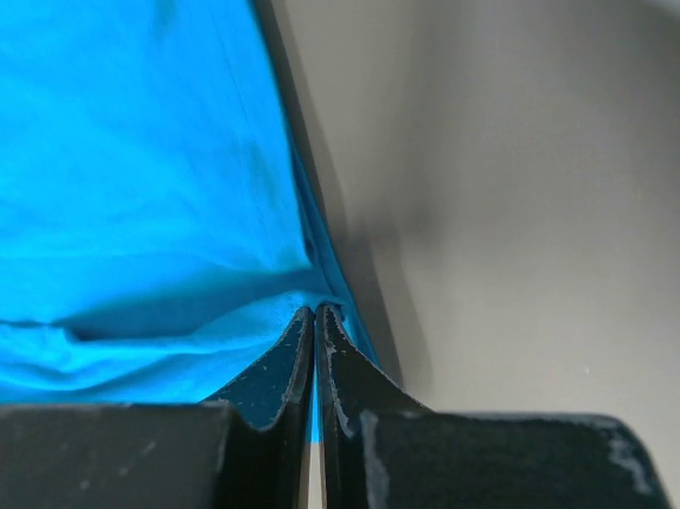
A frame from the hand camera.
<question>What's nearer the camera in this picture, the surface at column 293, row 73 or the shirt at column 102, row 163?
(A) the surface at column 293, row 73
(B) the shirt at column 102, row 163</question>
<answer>A</answer>
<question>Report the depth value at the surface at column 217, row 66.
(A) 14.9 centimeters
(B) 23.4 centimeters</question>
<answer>A</answer>
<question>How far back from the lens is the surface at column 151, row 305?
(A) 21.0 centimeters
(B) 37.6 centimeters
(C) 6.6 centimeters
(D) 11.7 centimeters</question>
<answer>A</answer>
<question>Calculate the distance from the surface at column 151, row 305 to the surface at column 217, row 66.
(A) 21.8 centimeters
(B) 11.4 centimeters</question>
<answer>B</answer>
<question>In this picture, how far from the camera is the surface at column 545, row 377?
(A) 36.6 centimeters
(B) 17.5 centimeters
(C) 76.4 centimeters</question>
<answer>B</answer>
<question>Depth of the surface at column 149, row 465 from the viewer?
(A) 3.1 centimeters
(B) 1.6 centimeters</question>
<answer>A</answer>
